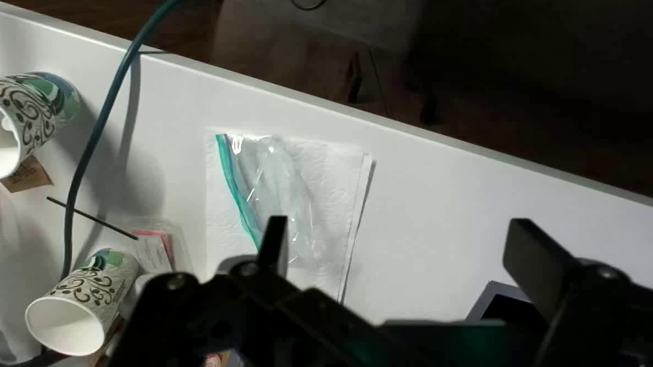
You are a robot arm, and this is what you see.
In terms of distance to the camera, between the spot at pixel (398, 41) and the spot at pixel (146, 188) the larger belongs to the spot at pixel (398, 41).
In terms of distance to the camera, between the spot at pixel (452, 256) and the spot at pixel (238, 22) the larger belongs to the spot at pixel (238, 22).
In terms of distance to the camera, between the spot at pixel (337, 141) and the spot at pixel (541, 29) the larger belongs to the spot at pixel (541, 29).
